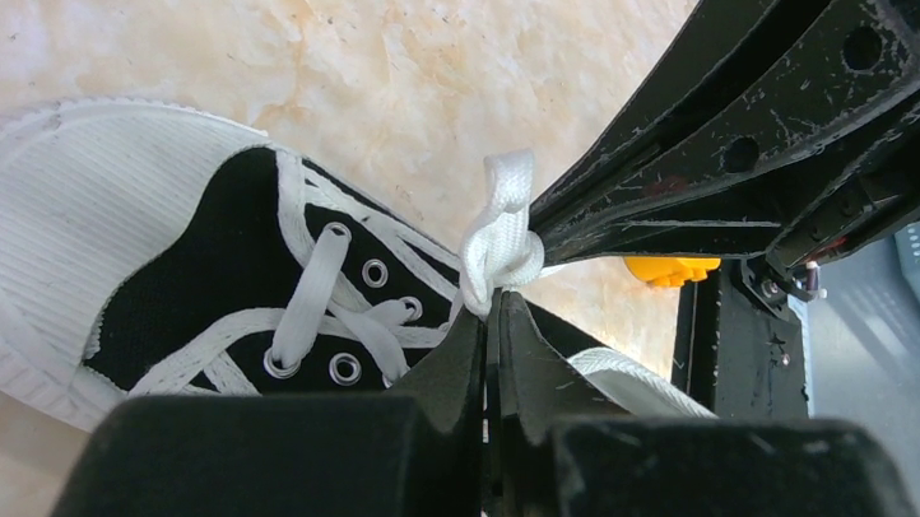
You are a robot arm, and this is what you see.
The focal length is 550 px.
Prompt: how far are the fingertips from the shoe at pixel 173,265?
Response: approx. 0.081 meters

Prompt: How much farther forward along the gripper's pointing direction is the knot than the fingertips?
Response: approx. 0.007 meters

Prompt: how far sideways is the knot from the tool tip
Response: 0.002 meters to the right

